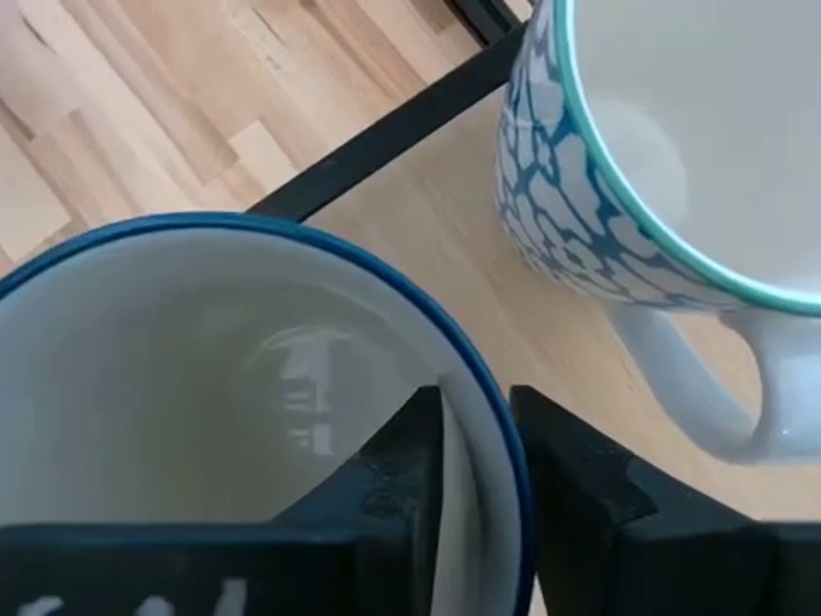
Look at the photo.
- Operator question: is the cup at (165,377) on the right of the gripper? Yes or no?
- No
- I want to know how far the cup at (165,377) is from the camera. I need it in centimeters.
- 11.8cm
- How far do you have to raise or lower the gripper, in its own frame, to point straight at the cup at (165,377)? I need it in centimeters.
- 0.1cm up
